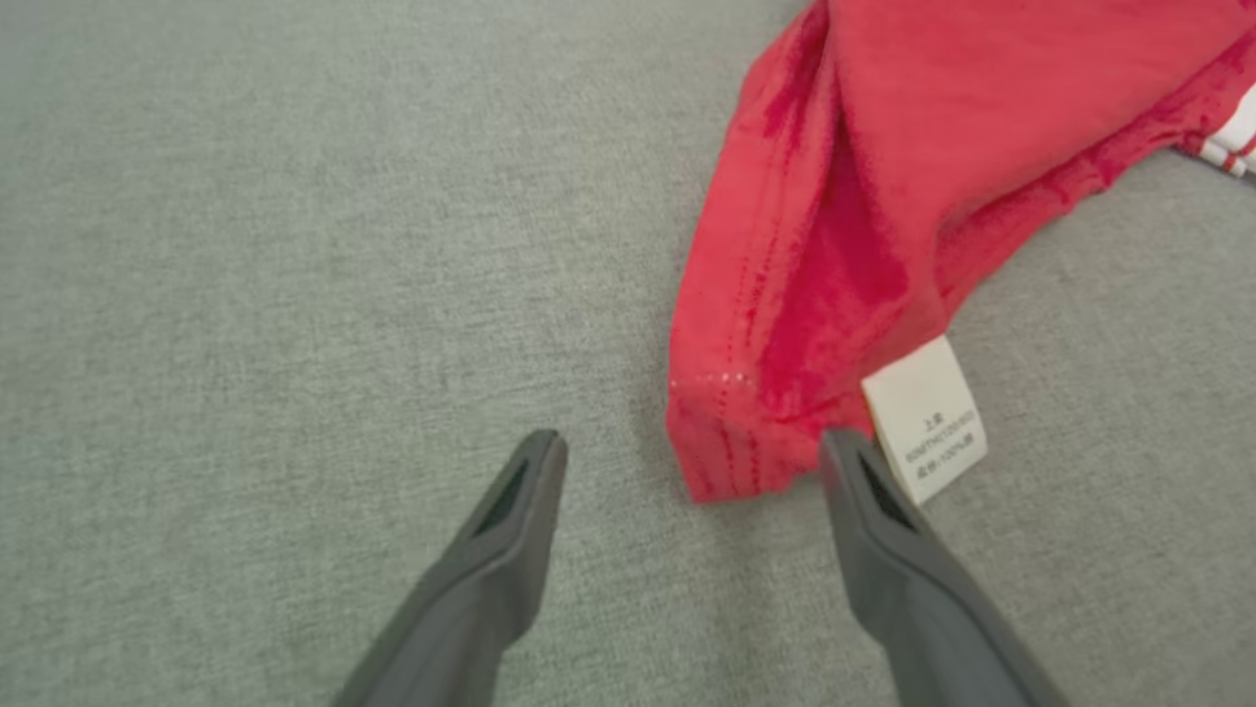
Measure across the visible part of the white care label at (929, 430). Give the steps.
True size ≈ 3.0 cm
Endpoints: (899, 360), (951, 481)
Size in pixels = √((951 − 899)² + (481 − 360)²) = 132 px
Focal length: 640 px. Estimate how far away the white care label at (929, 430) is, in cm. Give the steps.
Depth = focal length × true size ÷ size in pixels = 640 × 3.0 ÷ 132 = 14.5 cm
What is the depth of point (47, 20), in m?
0.23
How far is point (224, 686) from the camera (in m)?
0.10
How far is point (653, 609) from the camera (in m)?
0.12
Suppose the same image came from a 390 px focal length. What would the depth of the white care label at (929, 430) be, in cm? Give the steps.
Depth = focal length × true size ÷ size in pixels = 390 × 3.0 ÷ 132 = 8.9 cm
